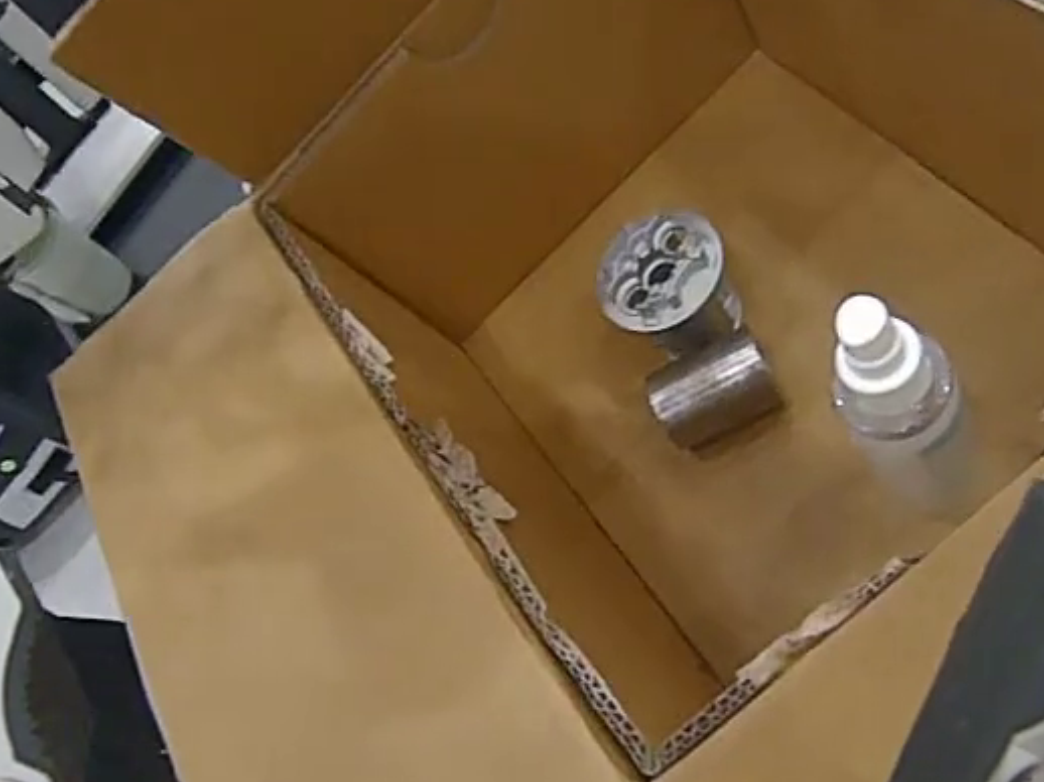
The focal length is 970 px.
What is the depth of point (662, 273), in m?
0.42
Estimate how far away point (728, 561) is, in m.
0.42
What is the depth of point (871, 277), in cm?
42.9
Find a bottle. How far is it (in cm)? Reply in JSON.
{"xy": [893, 385], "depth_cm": 30.7}
